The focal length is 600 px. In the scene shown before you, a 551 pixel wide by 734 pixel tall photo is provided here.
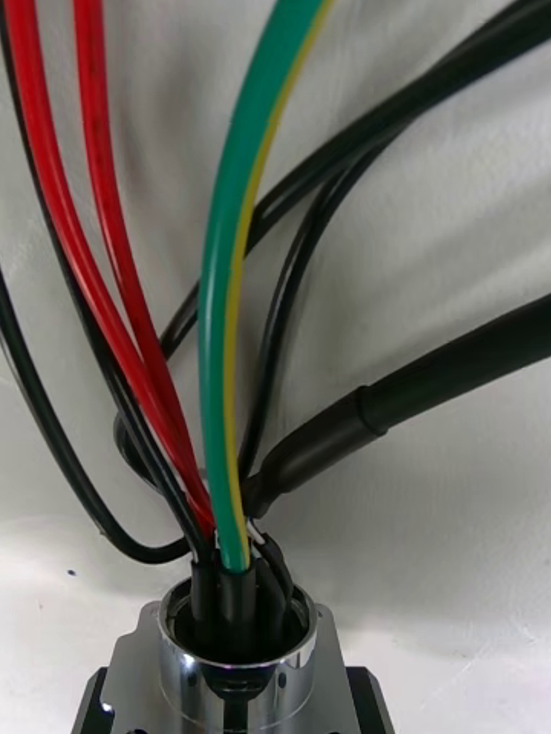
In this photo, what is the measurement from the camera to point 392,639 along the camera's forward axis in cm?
10.1

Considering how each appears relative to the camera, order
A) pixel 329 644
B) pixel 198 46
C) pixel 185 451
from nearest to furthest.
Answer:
pixel 198 46
pixel 185 451
pixel 329 644

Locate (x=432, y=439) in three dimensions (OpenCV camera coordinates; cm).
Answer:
(2.0, 0.9, 7.6)

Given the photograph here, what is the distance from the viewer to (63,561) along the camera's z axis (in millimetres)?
110

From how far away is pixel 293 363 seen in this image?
0.074 meters

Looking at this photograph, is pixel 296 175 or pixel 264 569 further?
pixel 264 569

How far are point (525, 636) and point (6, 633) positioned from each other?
0.111m

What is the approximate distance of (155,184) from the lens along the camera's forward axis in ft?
0.215

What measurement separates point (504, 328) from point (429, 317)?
0.011 m

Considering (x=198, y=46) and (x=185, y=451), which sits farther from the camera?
(x=185, y=451)

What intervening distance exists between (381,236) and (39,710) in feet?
0.531

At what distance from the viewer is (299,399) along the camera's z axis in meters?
0.077

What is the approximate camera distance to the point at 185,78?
0.192ft

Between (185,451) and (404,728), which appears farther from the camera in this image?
(404,728)

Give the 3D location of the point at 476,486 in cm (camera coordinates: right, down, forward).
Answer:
(2.6, 1.6, 7.8)

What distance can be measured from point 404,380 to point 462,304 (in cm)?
1.0

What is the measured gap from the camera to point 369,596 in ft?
0.315

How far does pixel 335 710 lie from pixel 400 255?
0.067 m

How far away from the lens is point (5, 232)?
2.86 inches

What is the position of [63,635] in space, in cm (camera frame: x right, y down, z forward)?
(-4.7, 6.0, 12.7)

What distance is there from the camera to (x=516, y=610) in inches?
3.53

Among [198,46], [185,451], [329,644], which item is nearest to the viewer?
[198,46]

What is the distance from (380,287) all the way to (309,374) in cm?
1.4
